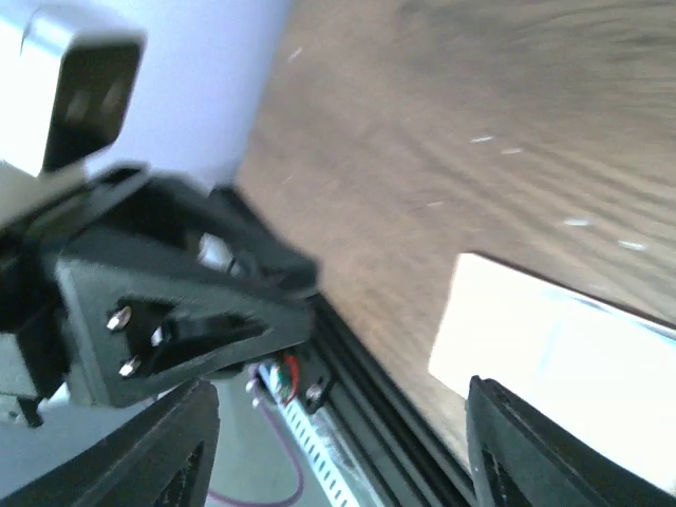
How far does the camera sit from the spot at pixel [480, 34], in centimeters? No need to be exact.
Around 31 cm.
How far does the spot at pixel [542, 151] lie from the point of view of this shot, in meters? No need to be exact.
Around 0.28 m.
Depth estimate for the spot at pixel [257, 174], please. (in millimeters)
Around 575 mm.
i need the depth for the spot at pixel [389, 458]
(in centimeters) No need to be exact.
Around 37 cm.
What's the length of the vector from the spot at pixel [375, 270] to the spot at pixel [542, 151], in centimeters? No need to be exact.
Around 18 cm.
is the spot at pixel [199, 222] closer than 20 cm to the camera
Yes.
